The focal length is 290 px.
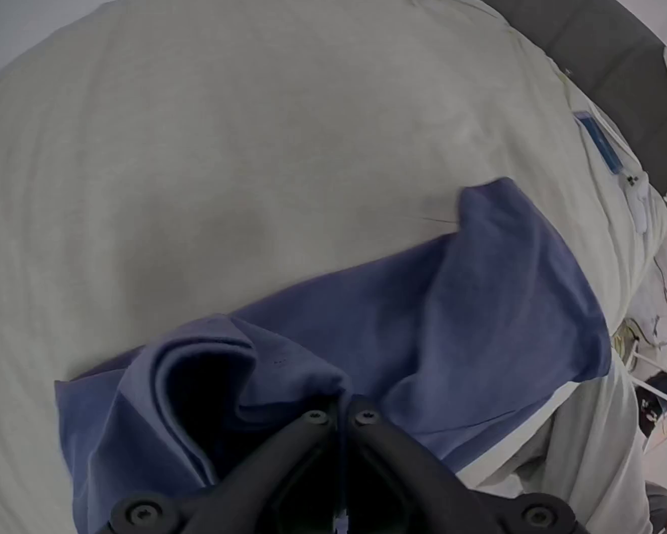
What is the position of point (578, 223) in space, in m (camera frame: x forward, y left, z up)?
(0.278, -0.316, 0.058)

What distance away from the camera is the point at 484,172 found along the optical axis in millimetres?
268

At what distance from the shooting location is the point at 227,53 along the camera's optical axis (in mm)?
271

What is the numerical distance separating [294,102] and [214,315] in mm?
215

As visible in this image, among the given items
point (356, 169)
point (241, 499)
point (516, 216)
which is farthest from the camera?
point (356, 169)

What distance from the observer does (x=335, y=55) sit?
296mm

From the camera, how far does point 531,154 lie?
0.988 ft

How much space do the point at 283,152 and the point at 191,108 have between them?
0.113 metres

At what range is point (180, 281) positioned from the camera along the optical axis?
17.9cm

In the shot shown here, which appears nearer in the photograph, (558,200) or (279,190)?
(279,190)

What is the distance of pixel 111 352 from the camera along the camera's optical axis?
151 mm

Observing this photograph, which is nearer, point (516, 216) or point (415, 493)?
point (415, 493)

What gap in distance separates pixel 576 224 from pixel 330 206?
317 mm

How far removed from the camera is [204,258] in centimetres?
18.8

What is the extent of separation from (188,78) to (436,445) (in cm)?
40.8

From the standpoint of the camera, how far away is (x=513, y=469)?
336 millimetres

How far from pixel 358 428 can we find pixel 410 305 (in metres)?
0.122

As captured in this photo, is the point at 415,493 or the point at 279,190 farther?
the point at 279,190

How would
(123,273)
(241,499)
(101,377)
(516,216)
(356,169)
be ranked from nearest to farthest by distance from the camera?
1. (241,499)
2. (101,377)
3. (123,273)
4. (516,216)
5. (356,169)

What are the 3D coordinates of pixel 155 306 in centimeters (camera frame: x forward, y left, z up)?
(17.0, 12.2, -2.6)

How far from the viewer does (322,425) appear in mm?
82

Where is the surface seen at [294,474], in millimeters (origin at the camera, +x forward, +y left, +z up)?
(62, 11, -55)

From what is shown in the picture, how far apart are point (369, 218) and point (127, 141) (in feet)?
0.778
